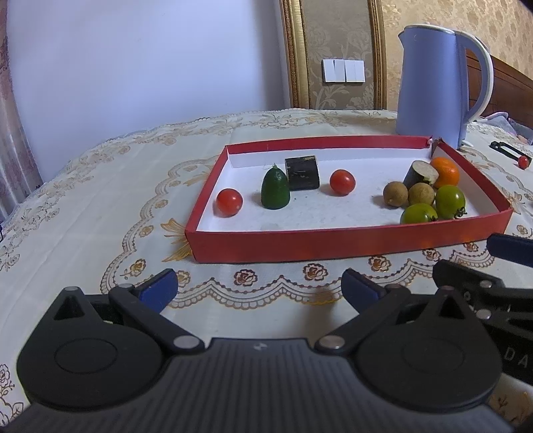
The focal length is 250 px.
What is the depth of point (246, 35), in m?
0.755
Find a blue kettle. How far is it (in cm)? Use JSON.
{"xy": [433, 88], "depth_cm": 31.3}
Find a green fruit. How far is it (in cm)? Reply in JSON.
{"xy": [274, 188], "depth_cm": 24.0}
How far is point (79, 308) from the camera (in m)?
0.070
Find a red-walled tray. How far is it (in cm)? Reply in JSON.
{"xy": [304, 239], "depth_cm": 17.2}
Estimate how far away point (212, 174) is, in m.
0.262
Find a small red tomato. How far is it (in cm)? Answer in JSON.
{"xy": [228, 199], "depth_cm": 23.8}
